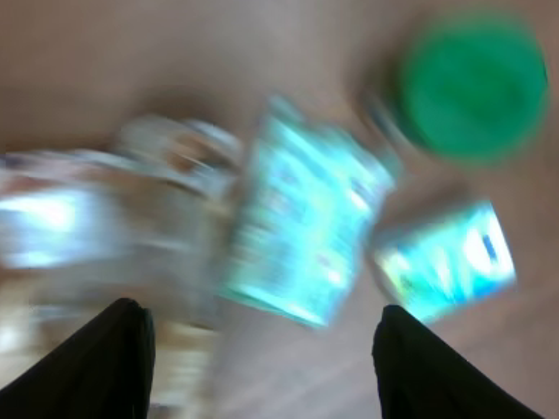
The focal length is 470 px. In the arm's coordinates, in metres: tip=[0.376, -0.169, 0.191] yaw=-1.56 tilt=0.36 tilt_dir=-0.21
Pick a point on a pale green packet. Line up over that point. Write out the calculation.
Pale green packet: at (319, 182)
Where the gripper would land: (233, 180)
Offset right in the image ≈ 0.048 m
Offset up in the image ≈ 0.003 m
Image right, in the arm's axes = (cos(yaw), sin(yaw)) = (cos(-1.56), sin(-1.56)) = (0.011, -1.000)
Image up, in the arm's axes = (-sin(yaw), cos(yaw)) = (1.000, 0.011)
Move = offset right × image right + offset up × image up = 0.048 × (0.011, -1.000) + 0.003 × (1.000, 0.011) = (0.004, -0.048) m
Goal = tip + move = (0.376, -0.169) + (0.004, -0.048) = (0.380, -0.217) m
Distance to move = √(0.004² + (-0.048)²) = 0.048 m
Lined up before moving (within 0.02 m)? 0.048 ≥ 0.02, so no
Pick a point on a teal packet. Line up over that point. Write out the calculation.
Teal packet: at (443, 259)
Where the gripper would land: (233, 180)
Offset right in the image ≈ 0.124 m
Offset up in the image ≈ -0.044 m
Image right, in the arm's axes = (cos(yaw), sin(yaw)) = (cos(-1.56), sin(-1.56)) = (0.011, -1.000)
Image up, in the arm's axes = (-sin(yaw), cos(yaw)) = (1.000, 0.011)
Move = offset right × image right + offset up × image up = 0.124 × (0.011, -1.000) + (-0.044) × (1.000, 0.011) = (-0.043, -0.124) m
Goal = tip + move = (0.376, -0.169) + (-0.043, -0.124) = (0.333, -0.293) m
Distance to move = √((-0.043)² + (-0.124)²) = 0.131 m
Lined up before moving (within 0.02 m)? 0.131 ≥ 0.02, so no
